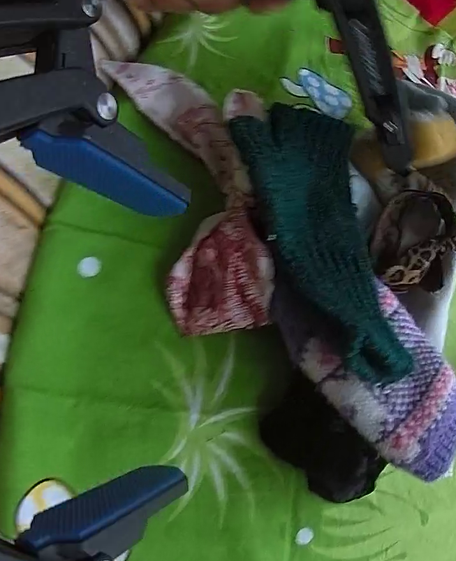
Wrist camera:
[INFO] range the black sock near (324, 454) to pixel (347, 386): 1.3 inches.
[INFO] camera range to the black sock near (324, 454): 6.2 inches.
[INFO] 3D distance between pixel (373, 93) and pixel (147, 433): 7.0 inches.
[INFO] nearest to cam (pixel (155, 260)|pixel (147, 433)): Pixel (147, 433).
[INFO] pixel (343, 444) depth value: 6.2 inches.
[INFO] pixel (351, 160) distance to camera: 9.1 inches.
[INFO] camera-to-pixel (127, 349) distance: 7.0 inches.
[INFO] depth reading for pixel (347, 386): 6.3 inches.
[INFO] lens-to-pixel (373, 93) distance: 5.5 inches.
